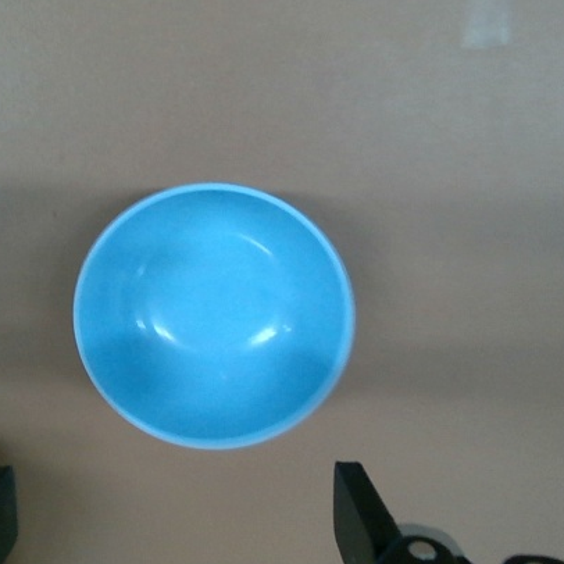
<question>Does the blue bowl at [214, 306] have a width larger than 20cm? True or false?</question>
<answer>false</answer>
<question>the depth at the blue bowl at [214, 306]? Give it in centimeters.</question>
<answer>roughly 30.4cm</answer>
